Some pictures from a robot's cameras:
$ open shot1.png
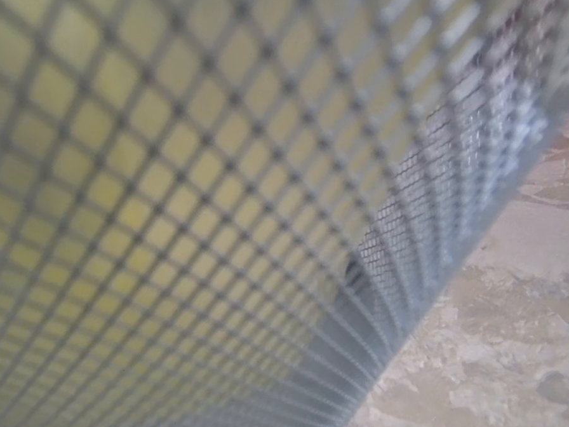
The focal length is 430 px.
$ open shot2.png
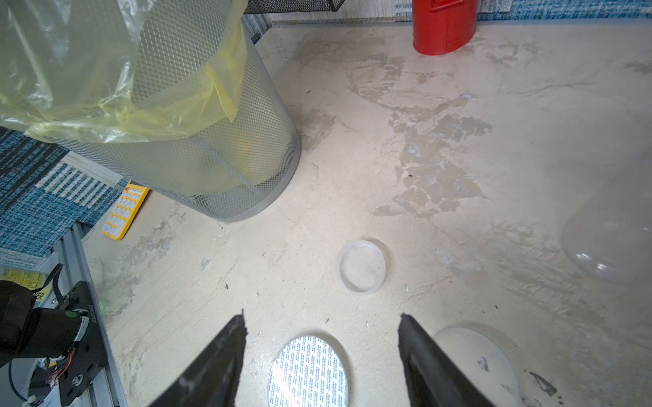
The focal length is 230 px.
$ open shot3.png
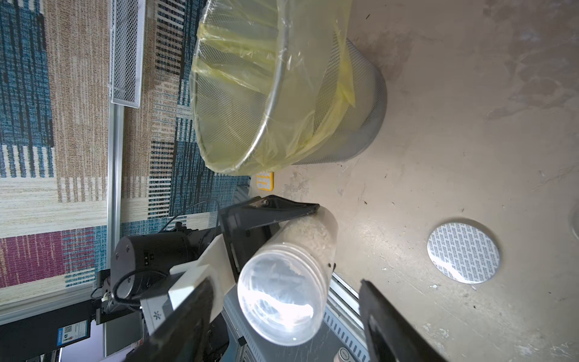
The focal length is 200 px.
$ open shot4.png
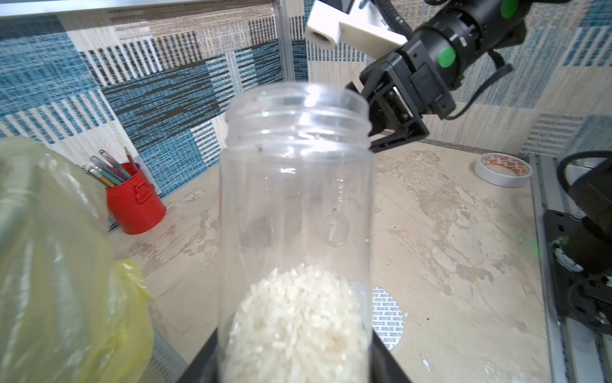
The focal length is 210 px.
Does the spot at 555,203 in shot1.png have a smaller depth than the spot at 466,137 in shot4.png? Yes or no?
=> Yes.
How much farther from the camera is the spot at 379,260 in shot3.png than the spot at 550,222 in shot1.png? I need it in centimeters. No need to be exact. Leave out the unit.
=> 14
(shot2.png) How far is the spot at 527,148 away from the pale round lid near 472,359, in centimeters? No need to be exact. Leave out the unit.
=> 21
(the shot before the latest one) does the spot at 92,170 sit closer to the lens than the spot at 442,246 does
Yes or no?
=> No.
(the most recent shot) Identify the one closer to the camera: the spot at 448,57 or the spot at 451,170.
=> spot at 448,57
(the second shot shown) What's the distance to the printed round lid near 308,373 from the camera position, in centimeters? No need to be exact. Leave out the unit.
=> 23
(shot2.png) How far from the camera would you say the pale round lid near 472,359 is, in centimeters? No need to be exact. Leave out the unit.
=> 19
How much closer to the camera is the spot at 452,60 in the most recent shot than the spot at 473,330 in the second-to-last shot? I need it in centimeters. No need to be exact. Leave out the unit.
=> 12
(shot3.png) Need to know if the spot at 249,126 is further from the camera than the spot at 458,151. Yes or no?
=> Yes.
